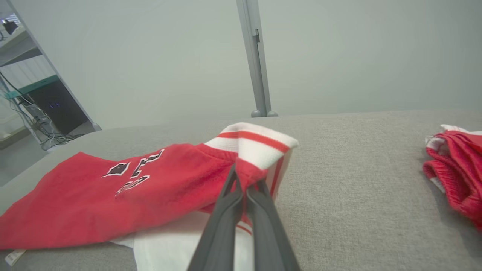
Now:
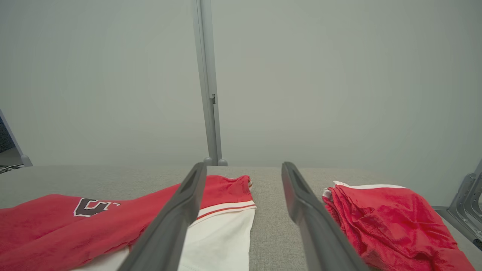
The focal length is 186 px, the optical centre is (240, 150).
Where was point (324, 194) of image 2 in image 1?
[430, 144]
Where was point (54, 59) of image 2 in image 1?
[92, 21]
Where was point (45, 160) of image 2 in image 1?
[111, 125]
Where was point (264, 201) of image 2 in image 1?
[333, 156]
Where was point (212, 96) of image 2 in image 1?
[255, 32]
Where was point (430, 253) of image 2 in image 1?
out of view
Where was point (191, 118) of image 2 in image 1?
[233, 65]
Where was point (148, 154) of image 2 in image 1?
[195, 111]
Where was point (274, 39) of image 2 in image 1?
out of view
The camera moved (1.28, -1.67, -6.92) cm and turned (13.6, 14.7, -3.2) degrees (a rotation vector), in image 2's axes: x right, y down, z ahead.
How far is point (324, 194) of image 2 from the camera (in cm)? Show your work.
In image 1: (430, 144)
Lens distortion: too large to triangulate
Depth by eye ≈ 30.9 cm
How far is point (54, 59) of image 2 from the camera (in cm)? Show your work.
In image 1: (92, 21)
Lens distortion: too large to triangulate
Depth by eye ≈ 70.0 cm
